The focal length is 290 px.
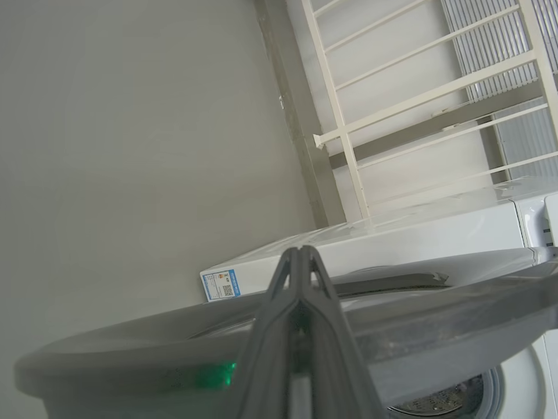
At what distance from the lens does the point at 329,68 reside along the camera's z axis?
3.910 ft

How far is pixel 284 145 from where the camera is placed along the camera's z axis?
4.064 feet

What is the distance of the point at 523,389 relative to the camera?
1.249 feet

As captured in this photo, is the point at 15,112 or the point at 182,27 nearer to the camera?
the point at 15,112

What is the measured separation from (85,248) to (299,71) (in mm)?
1179

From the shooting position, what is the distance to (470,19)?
2.921 feet

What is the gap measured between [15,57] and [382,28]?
1.121m

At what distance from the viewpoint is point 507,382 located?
1.276ft

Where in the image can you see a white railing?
(430, 93)

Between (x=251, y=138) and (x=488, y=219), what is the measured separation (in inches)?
32.04

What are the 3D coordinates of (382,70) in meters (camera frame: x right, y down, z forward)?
(0.417, -0.560, 1.082)

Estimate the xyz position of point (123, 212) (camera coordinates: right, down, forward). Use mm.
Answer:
(-306, 5, 592)

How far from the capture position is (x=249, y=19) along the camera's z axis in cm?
123.6

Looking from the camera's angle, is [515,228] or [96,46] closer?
[515,228]

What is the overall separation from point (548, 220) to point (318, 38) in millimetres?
1138

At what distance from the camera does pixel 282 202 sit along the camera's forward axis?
109.8 centimetres

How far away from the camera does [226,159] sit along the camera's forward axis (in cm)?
88.8

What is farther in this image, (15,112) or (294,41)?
(294,41)
